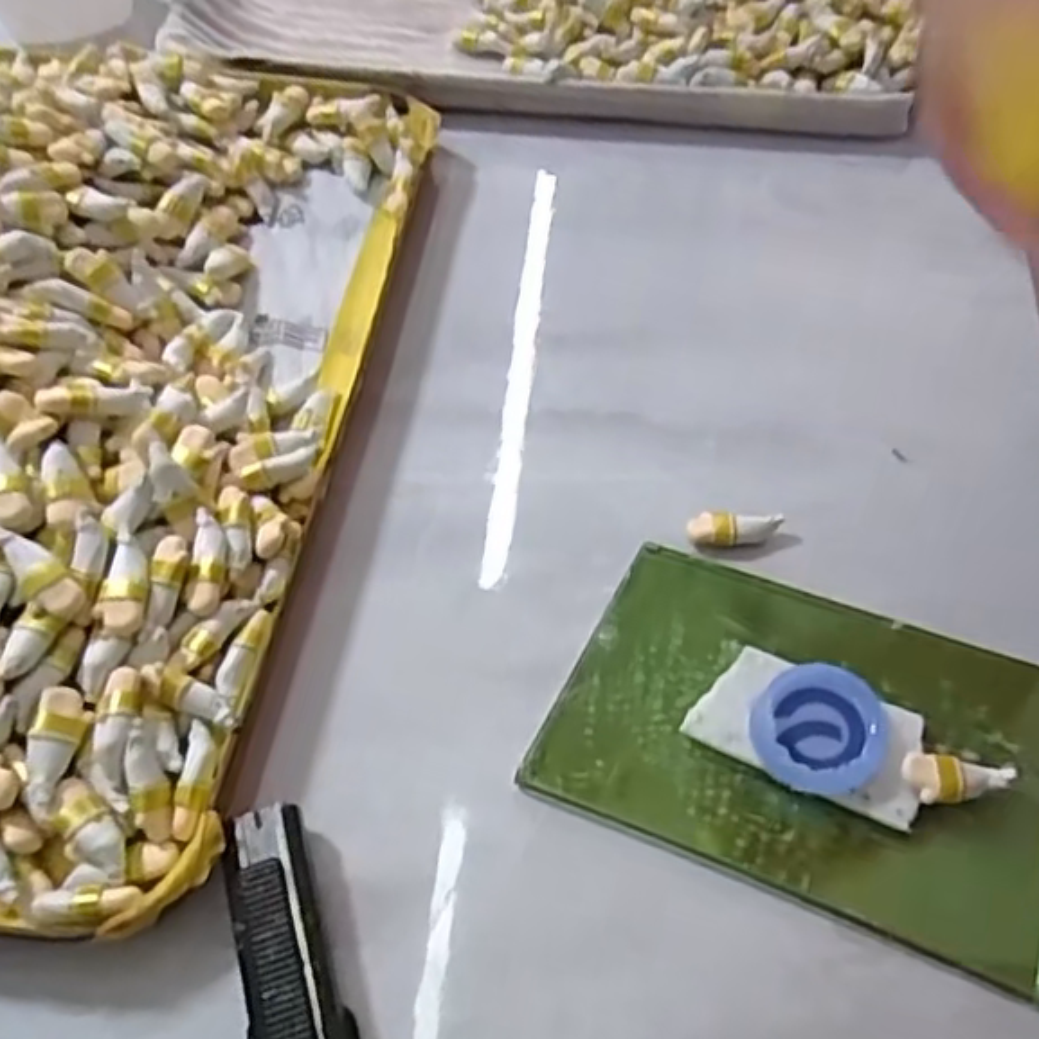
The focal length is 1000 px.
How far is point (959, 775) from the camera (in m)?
0.196
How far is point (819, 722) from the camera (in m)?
0.200
